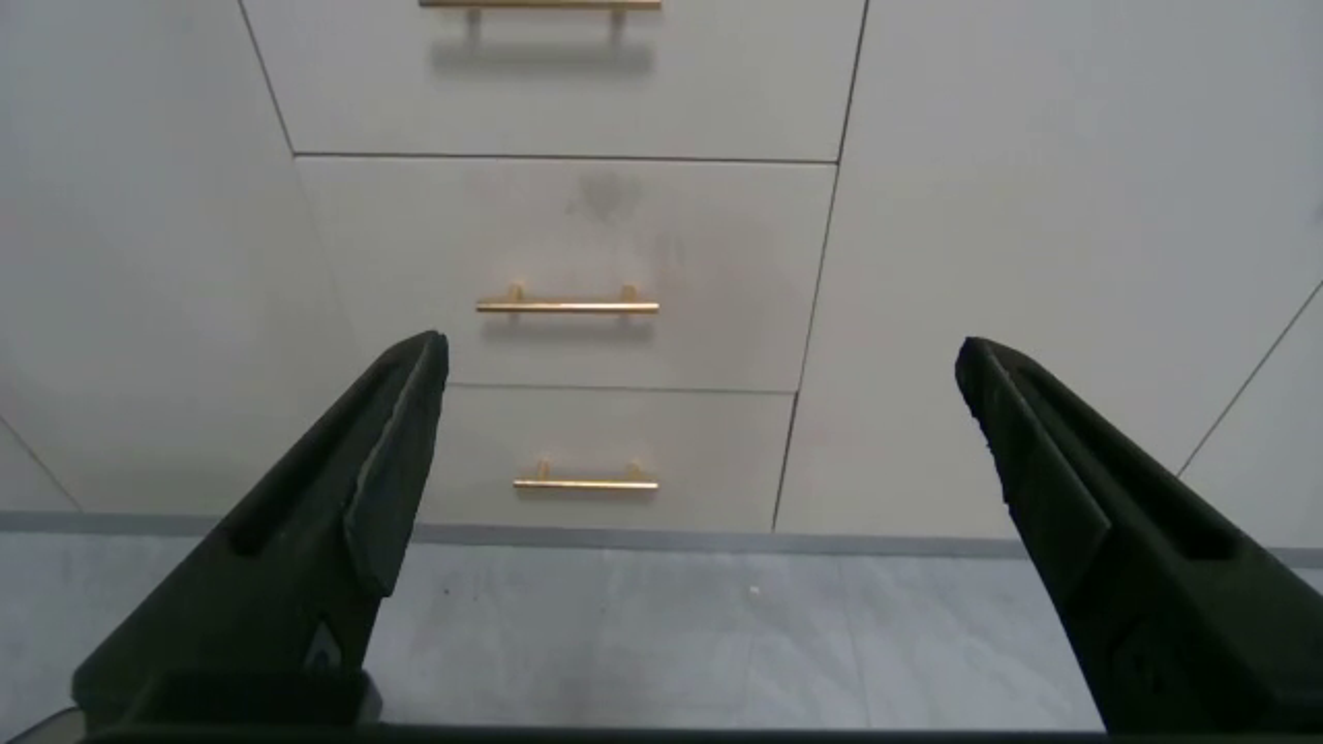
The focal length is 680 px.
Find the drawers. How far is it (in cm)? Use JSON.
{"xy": [569, 246], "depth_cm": 53.0}
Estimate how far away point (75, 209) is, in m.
0.532
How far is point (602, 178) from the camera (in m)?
0.495
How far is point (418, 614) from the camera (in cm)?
78.9
